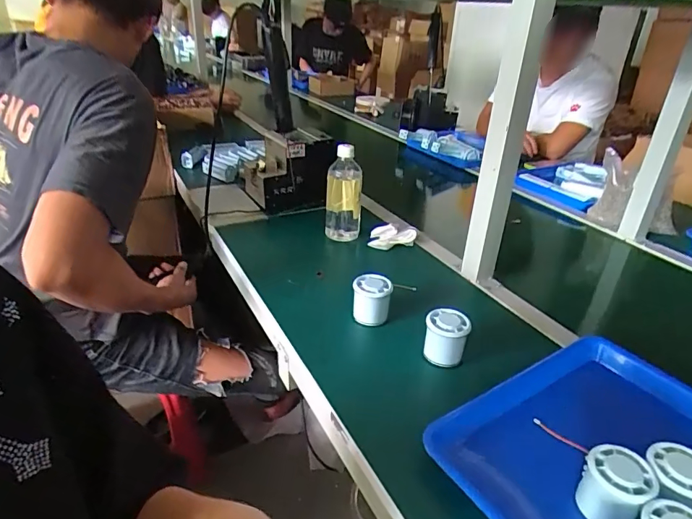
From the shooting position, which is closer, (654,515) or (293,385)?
(654,515)

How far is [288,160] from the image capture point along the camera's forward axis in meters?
1.01

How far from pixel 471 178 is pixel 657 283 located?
59.2cm

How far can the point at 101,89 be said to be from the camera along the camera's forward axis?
65.4cm

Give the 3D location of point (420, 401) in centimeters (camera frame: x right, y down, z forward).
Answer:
(9.3, 17.7, 57.6)

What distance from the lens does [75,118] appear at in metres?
0.67

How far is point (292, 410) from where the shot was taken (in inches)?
55.82

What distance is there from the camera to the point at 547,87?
157.9cm

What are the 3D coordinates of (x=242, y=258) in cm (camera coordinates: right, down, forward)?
(-19.0, -0.2, 84.8)

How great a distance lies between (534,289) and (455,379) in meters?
0.78

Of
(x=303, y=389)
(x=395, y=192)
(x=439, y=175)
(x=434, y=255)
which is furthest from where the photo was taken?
(x=439, y=175)

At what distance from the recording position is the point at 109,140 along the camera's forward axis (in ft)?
2.04

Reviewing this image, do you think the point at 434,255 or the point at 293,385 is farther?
the point at 434,255

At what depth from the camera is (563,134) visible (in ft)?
5.08

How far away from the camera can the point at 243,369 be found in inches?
39.51

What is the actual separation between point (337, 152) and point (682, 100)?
688 millimetres

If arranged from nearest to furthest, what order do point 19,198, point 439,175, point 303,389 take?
1. point 303,389
2. point 19,198
3. point 439,175

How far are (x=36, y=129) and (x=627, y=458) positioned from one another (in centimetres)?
85.1

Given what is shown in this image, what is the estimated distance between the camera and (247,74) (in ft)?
8.65

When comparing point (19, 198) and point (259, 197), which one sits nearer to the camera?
point (19, 198)

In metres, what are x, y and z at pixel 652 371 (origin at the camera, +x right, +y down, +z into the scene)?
(0.382, 0.139, 0.576)

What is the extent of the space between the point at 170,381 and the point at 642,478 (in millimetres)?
827

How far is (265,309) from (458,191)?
81.7 centimetres
